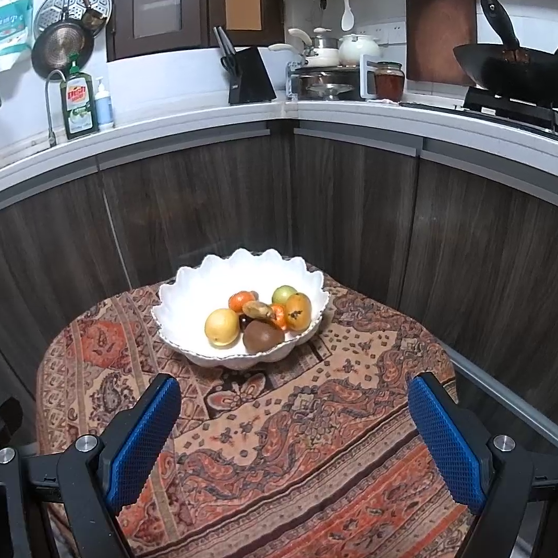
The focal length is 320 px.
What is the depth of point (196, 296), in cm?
57.0
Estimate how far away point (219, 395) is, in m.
0.423
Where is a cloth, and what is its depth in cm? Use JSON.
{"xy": [293, 484], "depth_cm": 31.0}
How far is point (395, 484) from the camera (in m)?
0.300
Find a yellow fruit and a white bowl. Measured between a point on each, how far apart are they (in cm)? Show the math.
Yellow fruit: pixel (221, 324), depth ≈ 46.9 cm
White bowl: pixel (204, 288), depth ≈ 58.6 cm
Offset across the image ≈ 7.9 cm
Depth offset = 58.6 - 46.9 = 11.7 cm
Total distance = sqrt(offset across the image^2 + depth offset^2) = sqrt(7.9^2 + 11.7^2) = 14.1 cm
